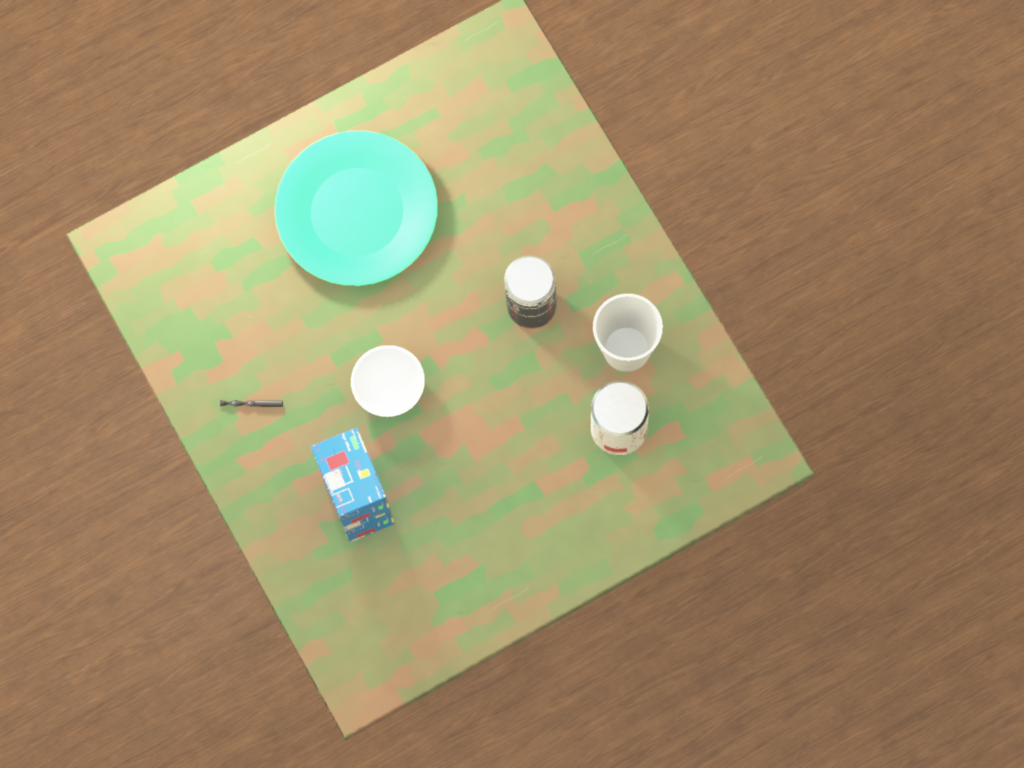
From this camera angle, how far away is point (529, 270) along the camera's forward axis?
374.9cm

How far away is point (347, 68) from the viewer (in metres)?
4.930

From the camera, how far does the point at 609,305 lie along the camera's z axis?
12.348ft

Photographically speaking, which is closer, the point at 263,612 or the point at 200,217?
the point at 200,217

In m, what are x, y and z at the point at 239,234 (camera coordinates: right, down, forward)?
(-0.366, -0.201, 3.901)

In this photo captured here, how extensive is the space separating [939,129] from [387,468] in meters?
1.481

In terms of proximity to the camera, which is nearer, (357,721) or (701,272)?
(357,721)

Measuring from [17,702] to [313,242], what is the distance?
1174mm

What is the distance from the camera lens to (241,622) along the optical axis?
15.384ft

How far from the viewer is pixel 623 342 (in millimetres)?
3843

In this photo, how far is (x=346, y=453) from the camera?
3652 millimetres

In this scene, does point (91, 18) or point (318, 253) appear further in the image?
point (91, 18)

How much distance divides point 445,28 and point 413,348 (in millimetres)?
1226

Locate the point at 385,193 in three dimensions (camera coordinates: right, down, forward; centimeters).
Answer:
(-17.0, -25.6, 390.6)

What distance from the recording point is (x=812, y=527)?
15.435ft

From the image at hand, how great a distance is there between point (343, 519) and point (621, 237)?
562 mm

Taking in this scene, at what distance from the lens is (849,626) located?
15.293 ft
